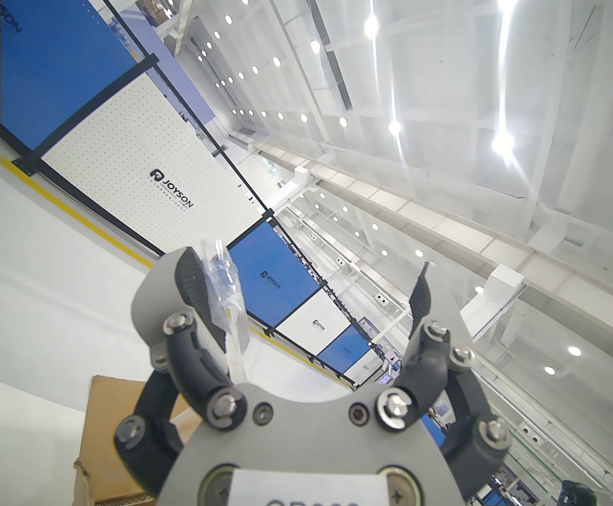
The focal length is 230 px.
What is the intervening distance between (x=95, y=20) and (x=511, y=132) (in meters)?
8.161

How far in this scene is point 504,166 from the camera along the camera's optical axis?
638.6 centimetres

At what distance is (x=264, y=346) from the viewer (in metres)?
2.839

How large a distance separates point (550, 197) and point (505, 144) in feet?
6.247

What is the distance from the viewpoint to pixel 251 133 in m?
15.443

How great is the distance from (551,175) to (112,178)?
8777 millimetres

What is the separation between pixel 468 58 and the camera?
5.389m

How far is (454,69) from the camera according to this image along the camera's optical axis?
582.6 cm

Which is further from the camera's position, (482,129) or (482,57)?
(482,129)

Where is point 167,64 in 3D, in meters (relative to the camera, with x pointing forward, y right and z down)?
(9.415, -6.428, -8.218)

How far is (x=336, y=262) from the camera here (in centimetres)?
1291.0

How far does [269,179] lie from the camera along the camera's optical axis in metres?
14.472

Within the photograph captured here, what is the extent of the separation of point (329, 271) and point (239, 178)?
427.51 inches

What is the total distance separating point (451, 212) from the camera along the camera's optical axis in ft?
28.443

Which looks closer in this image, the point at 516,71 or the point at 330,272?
the point at 516,71

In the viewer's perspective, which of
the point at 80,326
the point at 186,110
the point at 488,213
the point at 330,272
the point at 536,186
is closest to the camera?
the point at 80,326

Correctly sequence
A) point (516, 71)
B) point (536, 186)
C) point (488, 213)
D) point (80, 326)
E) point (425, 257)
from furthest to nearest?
point (425, 257), point (488, 213), point (536, 186), point (516, 71), point (80, 326)

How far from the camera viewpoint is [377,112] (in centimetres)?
867.2

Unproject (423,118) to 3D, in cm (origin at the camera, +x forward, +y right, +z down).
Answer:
(743.7, 362.5, -448.1)

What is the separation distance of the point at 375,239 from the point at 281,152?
26.828 feet

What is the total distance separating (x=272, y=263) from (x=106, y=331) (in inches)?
67.45

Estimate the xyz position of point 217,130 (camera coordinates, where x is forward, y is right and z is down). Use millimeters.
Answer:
(14493, -6216, -7909)

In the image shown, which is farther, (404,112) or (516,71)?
(404,112)
